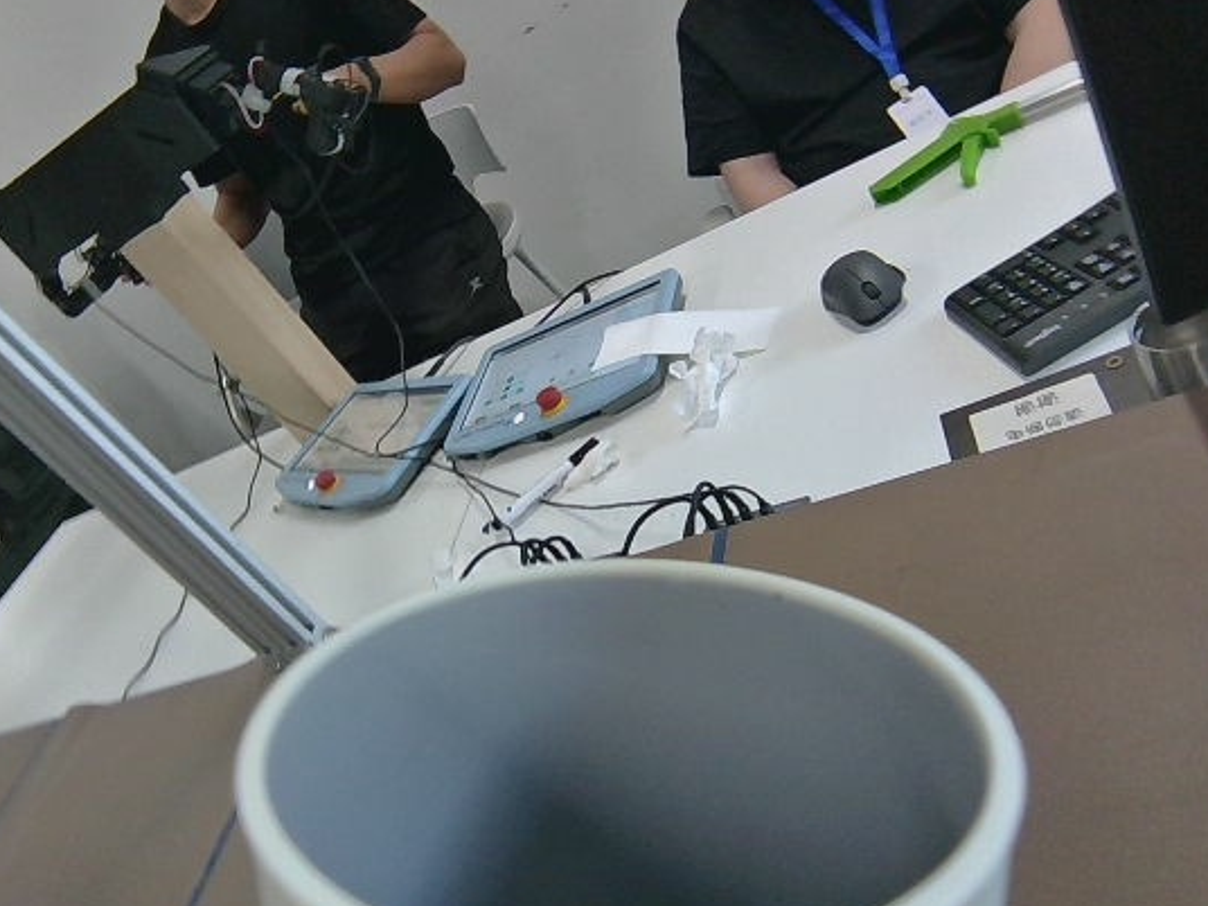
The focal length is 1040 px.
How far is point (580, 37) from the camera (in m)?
2.415
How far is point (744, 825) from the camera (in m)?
0.148
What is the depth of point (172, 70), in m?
1.276
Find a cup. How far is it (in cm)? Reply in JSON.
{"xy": [614, 783], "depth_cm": 15.5}
